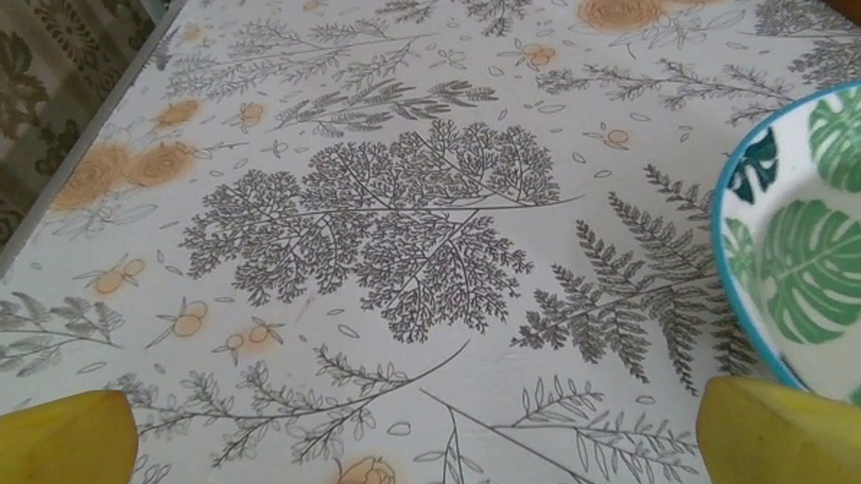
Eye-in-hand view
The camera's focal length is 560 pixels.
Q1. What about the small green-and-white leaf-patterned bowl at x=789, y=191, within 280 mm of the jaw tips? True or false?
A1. True

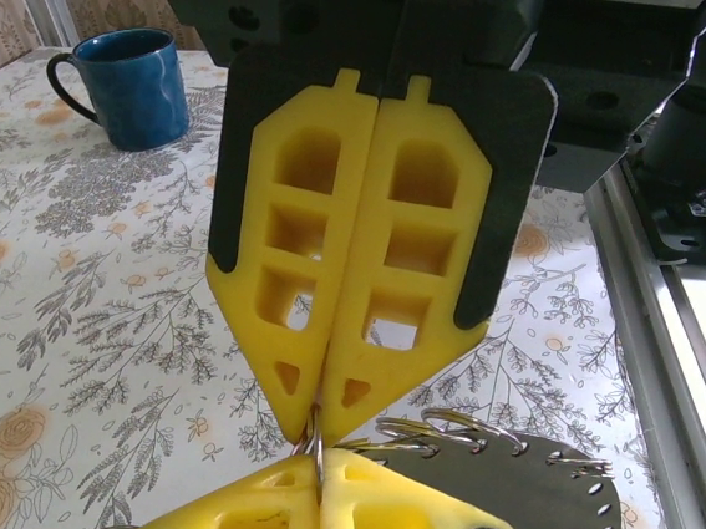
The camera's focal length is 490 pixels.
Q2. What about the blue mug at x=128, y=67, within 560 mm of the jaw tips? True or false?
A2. True

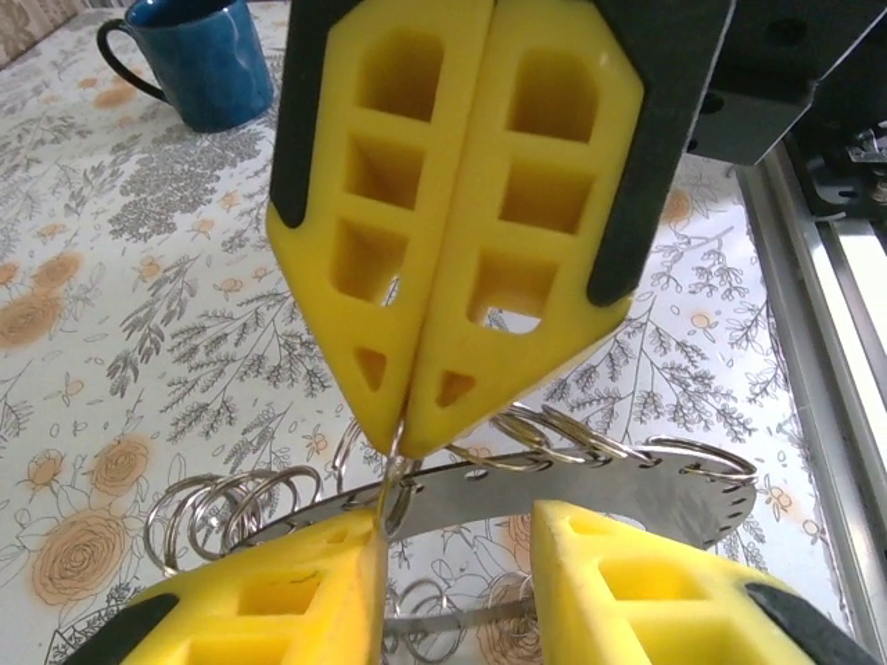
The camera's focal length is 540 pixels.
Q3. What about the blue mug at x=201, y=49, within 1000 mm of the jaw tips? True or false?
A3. True

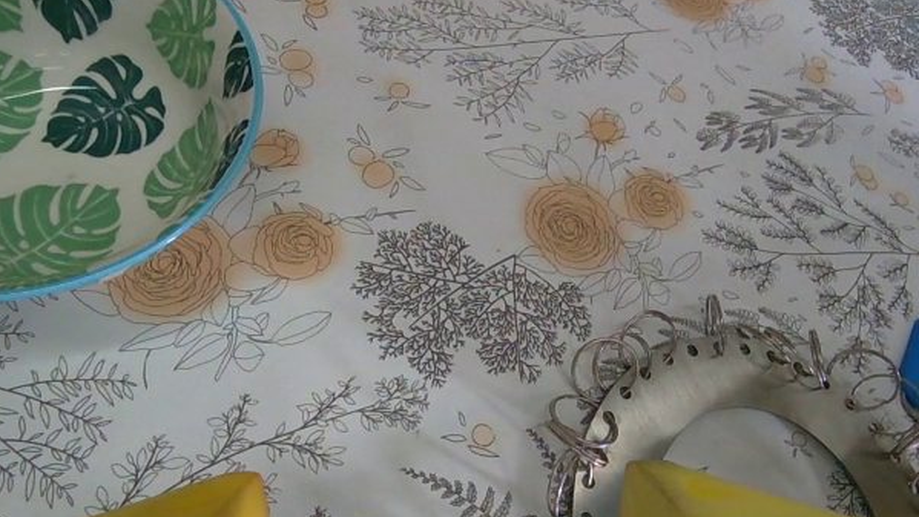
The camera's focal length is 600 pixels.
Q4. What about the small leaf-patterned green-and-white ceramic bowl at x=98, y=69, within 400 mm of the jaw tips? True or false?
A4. True

